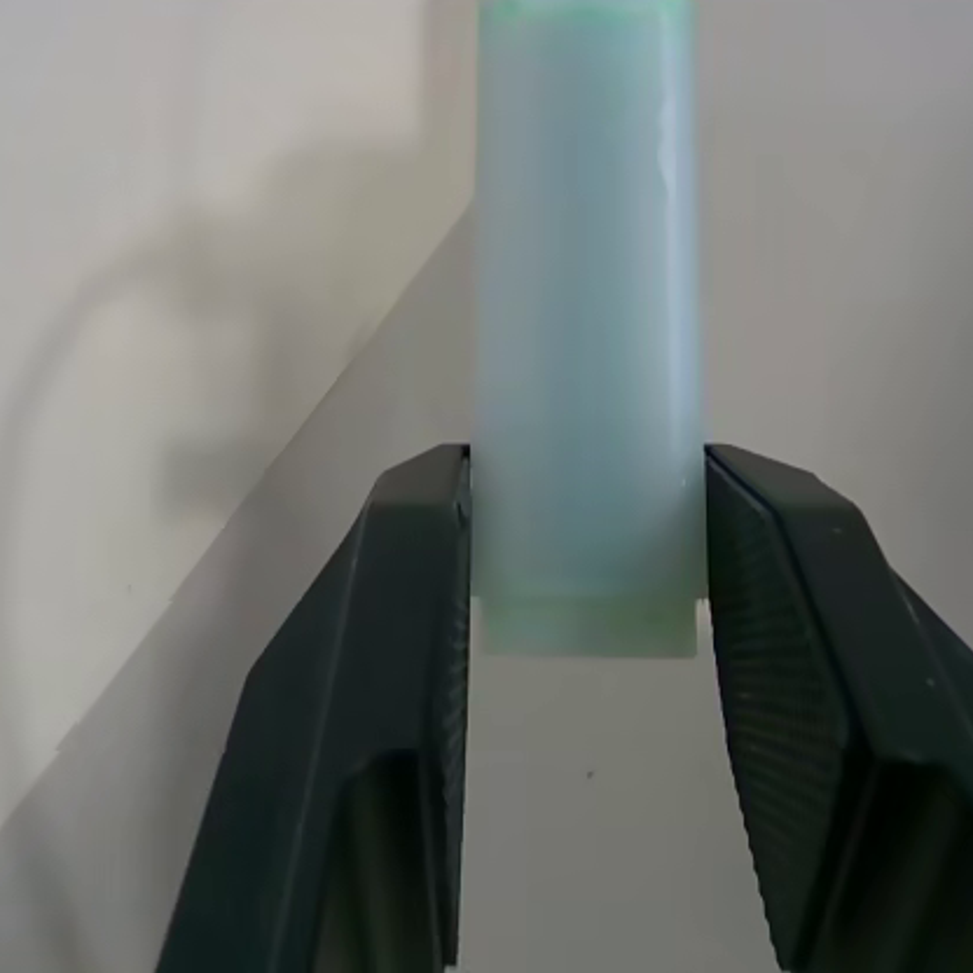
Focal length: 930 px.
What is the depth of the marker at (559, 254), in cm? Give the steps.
Actual span: about 2.3 cm
Endpoints: (478, 254), (698, 254)
Span in pixels = 698 - 478 = 220 px
Depth = focal length * actual span / span in pixels = 930 * 2.3 / 220 = 9.7 cm
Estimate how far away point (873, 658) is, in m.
0.063
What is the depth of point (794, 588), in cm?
6.9
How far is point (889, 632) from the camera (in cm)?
6.5
